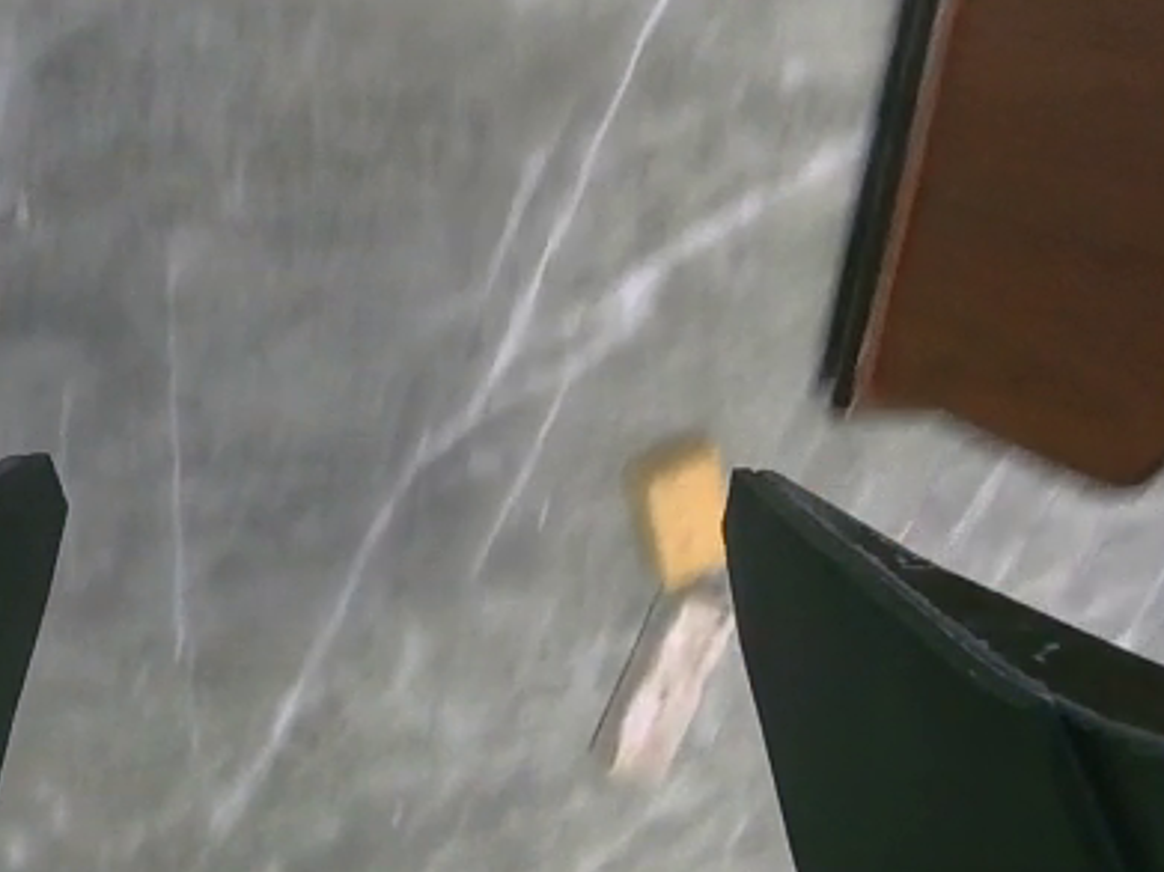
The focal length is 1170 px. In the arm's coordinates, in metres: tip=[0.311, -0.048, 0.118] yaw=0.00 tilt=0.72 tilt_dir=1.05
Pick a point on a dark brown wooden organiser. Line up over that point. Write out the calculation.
Dark brown wooden organiser: pixel (1126, 200)
Spot straight below the gripper: (206, 305)
Gap right in the image ~ 0.169 m
Gap up in the image ~ 0.025 m
Image right, in the arm's axes = (cos(yaw), sin(yaw)) = (cos(0.00), sin(0.00)) = (1.000, 0.000)
Image up, in the arm's axes = (-sin(yaw), cos(yaw)) = (0.000, 1.000)
Move = gap right * image right + gap up * image up = 0.169 * (1.000, 0.000) + 0.025 * (0.000, 1.000) = (0.169, 0.025) m
Goal = tip + move = (0.311, -0.048) + (0.169, 0.025) = (0.480, -0.023) m
Distance to move = sqrt(0.169**2 + 0.025**2) = 0.171 m
Lined up to begin with (within 0.02 m)? 0.171 >= 0.02, so no
